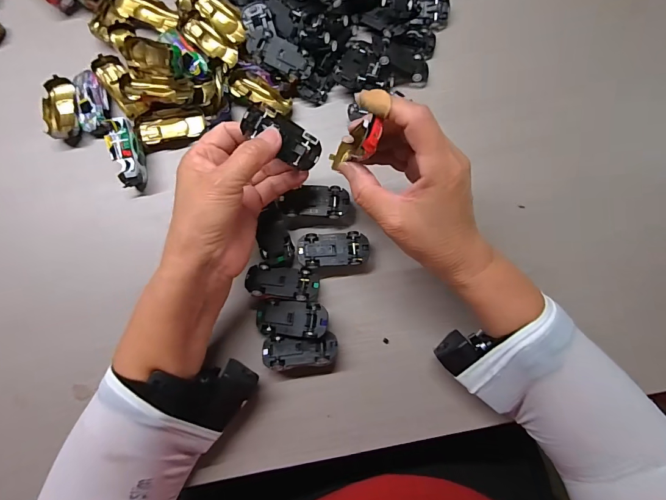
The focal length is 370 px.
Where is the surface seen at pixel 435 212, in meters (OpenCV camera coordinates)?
(0.070, -0.025, 0.252)

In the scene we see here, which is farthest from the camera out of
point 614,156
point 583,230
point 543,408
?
point 583,230

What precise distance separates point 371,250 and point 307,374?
0.13 meters

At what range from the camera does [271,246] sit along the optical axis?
1.108 feet

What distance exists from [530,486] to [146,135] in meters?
0.59

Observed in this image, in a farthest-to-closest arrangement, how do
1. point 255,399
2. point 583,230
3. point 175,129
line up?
point 583,230, point 175,129, point 255,399

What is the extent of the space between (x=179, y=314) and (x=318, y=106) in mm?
243

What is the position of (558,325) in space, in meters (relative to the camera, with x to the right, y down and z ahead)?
(0.167, 0.056, 0.275)

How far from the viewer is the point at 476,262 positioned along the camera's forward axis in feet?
0.88

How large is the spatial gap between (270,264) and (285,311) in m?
0.04

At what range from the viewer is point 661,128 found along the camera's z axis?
2.118 ft

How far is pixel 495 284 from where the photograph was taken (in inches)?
10.66

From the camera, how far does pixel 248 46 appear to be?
0.35 m

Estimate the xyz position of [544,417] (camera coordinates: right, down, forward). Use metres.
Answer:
(0.166, 0.132, 0.292)

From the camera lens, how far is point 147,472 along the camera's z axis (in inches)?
10.60

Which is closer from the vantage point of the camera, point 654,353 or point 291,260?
point 291,260

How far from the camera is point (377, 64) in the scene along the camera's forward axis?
35.3 cm

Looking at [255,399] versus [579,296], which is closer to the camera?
[255,399]

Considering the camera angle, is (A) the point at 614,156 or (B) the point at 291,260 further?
(A) the point at 614,156

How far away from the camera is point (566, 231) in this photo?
90.3 centimetres

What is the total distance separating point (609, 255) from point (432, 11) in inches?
27.39

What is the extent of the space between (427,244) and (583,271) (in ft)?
2.67

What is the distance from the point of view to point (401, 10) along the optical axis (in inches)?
14.40
